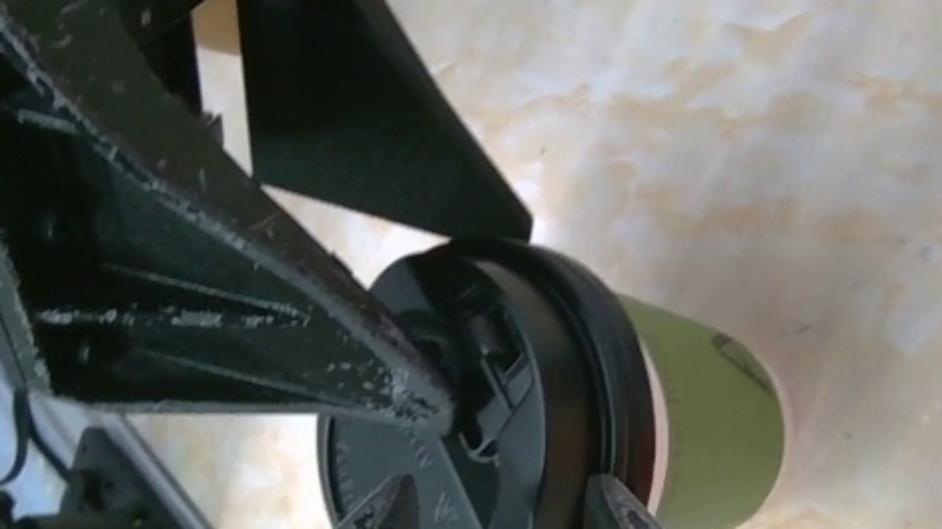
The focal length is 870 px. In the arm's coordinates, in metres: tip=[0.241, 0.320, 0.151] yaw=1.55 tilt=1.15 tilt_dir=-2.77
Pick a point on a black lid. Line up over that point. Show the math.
Black lid: pixel (510, 315)
Spot straight below the gripper: (564, 492)
Error right in the image ≈ -0.008 m
Error up in the image ≈ 0.033 m
Image right, in the arm's axes = (cos(yaw), sin(yaw)) = (cos(1.55), sin(1.55)) = (0.021, 1.000)
Image up, in the arm's axes = (-sin(yaw), cos(yaw)) = (-1.000, 0.021)
Move = error right × image right + error up × image up = -0.008 × (0.021, 1.000) + 0.033 × (-1.000, 0.021) = (-0.033, -0.007) m
Goal = tip + move = (0.241, 0.320) + (-0.033, -0.007) = (0.208, 0.313) m
Distance to move = √((-0.033)² + (-0.007)²) = 0.034 m
Lined up already (within 0.02 m)? 0.034 ≥ 0.02, so no
